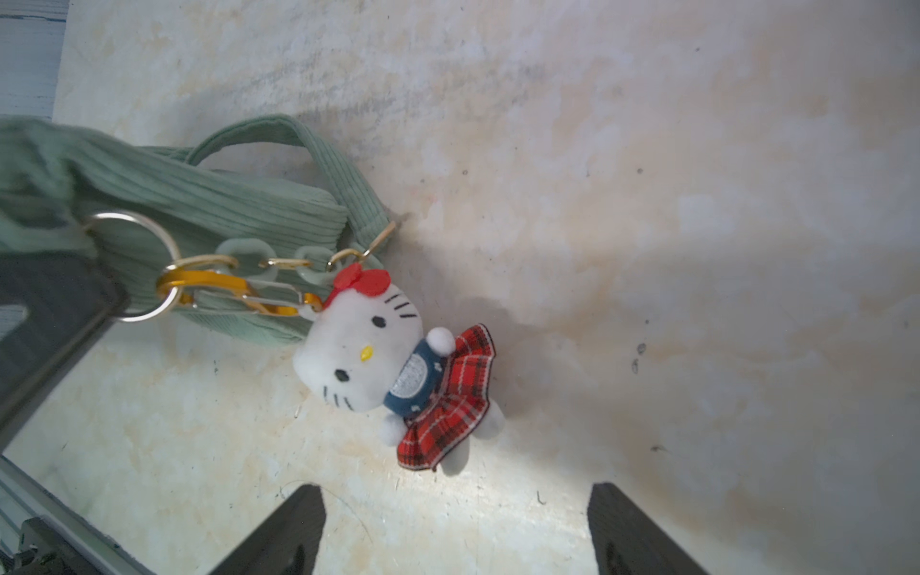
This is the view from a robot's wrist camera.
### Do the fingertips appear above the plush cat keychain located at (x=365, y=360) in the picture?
No.

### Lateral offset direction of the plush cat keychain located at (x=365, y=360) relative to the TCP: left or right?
Left.

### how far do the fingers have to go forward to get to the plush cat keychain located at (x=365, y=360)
3.5 centimeters.

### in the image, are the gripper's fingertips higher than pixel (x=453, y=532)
Yes.

